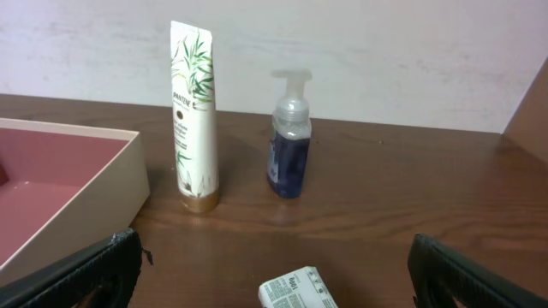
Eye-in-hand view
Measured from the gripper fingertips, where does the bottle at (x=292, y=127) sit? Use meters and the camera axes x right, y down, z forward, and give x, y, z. (0.026, -0.066, 0.245)
